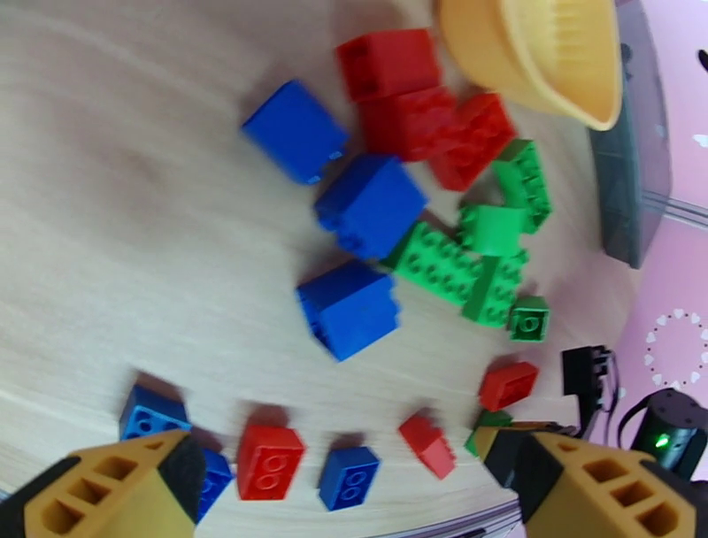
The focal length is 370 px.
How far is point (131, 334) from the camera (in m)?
0.15
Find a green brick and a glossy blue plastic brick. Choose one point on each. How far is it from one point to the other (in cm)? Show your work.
Green brick: at (426, 258), depth: about 20.5 cm
Glossy blue plastic brick: at (350, 467), depth: about 22.1 cm
Difference in the image plane: about 14.2 cm
Depth difference = 22.1 - 20.5 = 1.6 cm
Distance = sqrt(difference in the image plane^2 + depth difference^2) = sqrt(14.2^2 + 1.6^2) = 14.3 cm
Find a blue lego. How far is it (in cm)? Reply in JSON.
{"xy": [293, 129], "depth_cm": 15.0}
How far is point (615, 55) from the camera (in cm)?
19.4
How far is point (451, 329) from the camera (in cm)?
26.5
